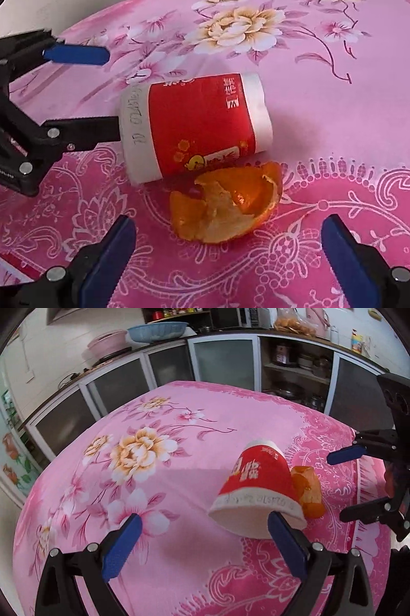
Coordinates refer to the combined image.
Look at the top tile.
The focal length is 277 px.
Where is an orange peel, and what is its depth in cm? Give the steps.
Pixel: (225, 206)
Edge pixels: (171, 217), (282, 192)
Apparent span = √((282 − 171)² + (217 − 192)²) = 114 px
Real span ≈ 6.4 cm
Distance from the camera = focal length × real span / apparent span = 277 × 6.4 / 114 = 15.6 cm
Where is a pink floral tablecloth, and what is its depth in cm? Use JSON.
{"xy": [387, 120], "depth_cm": 19.5}
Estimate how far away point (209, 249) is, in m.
0.150
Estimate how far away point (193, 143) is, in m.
0.156
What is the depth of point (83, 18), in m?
1.437
